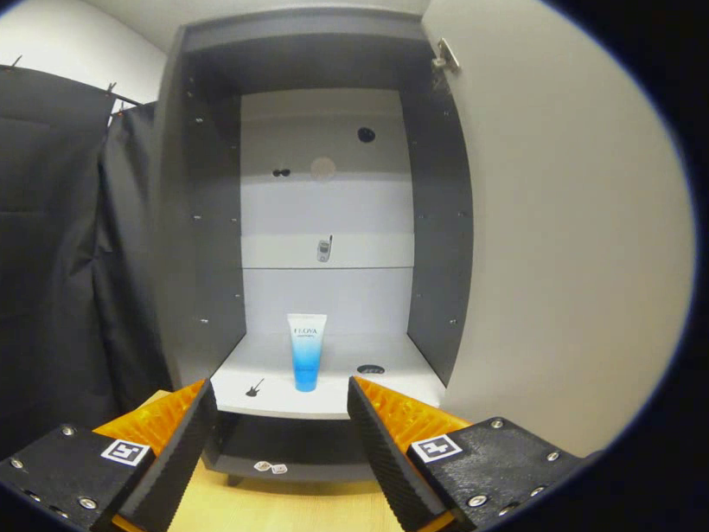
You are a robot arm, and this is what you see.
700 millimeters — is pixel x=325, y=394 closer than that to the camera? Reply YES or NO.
YES
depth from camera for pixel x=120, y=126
approximately 31.1 inches
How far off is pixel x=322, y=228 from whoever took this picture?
approximately 21.0 inches
